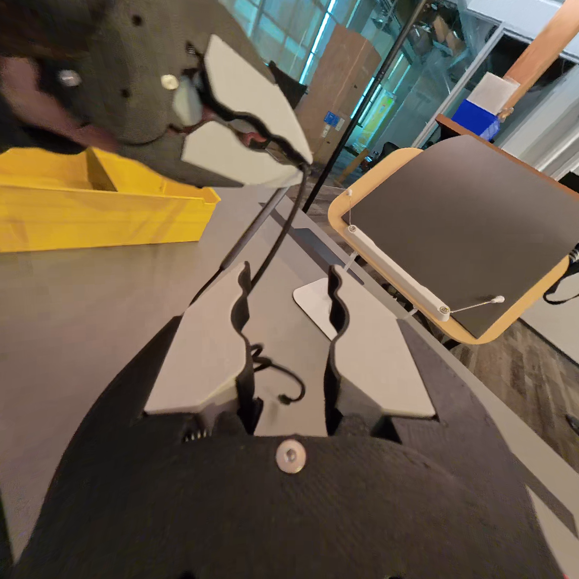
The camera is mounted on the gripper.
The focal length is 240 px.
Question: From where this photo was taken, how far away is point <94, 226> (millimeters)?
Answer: Approx. 338 millimeters

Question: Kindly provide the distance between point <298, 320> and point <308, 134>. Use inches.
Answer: Approx. 156 inches

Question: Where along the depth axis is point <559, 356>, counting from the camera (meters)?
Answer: Approx. 3.42 meters

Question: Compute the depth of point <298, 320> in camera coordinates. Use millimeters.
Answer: Approx. 466 millimeters

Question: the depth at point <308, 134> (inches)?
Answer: Approx. 143 inches

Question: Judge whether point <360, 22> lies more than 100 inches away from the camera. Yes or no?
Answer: Yes

